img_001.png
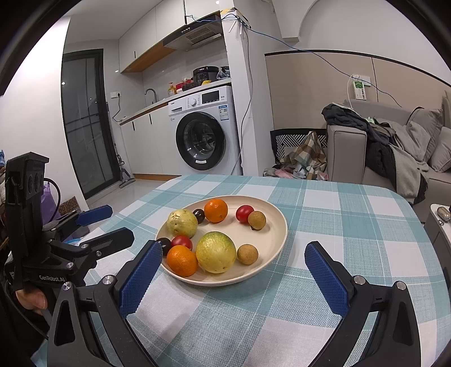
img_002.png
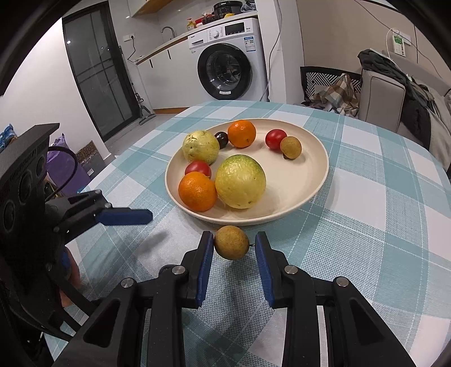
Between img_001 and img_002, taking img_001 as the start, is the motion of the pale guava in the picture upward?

Yes

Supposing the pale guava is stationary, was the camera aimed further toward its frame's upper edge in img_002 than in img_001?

No

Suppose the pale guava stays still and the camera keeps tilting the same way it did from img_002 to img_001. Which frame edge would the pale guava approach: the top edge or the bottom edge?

The bottom edge

